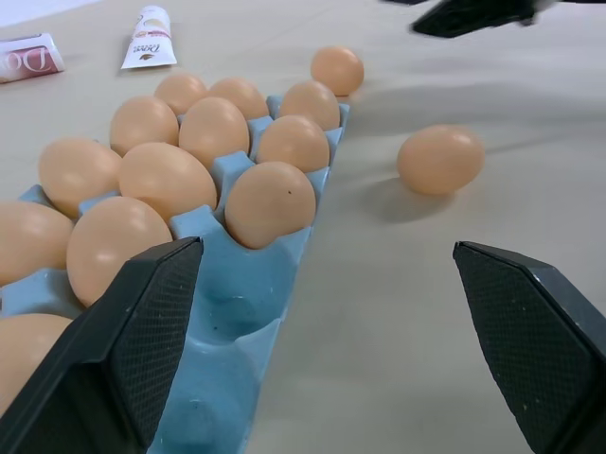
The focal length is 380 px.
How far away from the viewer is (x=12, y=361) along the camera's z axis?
0.348 ft

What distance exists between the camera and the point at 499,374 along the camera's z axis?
0.08m

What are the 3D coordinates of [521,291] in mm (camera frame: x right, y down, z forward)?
(43, 13, 73)

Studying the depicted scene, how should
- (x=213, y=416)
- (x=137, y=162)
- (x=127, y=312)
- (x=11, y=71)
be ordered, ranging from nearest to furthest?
1. (x=127, y=312)
2. (x=213, y=416)
3. (x=137, y=162)
4. (x=11, y=71)

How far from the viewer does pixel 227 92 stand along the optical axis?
9.80 inches

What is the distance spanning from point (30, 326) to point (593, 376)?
0.14m

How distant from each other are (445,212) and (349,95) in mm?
174

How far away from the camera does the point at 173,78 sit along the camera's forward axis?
271mm

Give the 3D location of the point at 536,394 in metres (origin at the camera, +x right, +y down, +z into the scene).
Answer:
(0.044, 0.031, 0.069)

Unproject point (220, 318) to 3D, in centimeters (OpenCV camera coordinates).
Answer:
(-3.4, 3.7, 15.6)

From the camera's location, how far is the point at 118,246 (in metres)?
0.14

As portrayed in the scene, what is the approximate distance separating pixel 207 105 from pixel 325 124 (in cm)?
7.4

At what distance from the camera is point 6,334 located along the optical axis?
4.32 inches

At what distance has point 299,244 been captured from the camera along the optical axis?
161 mm

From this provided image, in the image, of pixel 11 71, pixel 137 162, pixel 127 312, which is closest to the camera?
pixel 127 312

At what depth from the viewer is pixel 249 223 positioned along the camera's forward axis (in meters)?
0.17

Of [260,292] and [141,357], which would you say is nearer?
[141,357]

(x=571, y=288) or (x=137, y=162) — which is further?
(x=137, y=162)

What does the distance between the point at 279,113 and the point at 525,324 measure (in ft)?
0.69

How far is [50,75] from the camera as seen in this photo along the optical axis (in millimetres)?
434

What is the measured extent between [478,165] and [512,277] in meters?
0.15

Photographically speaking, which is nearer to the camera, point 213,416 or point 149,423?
point 149,423
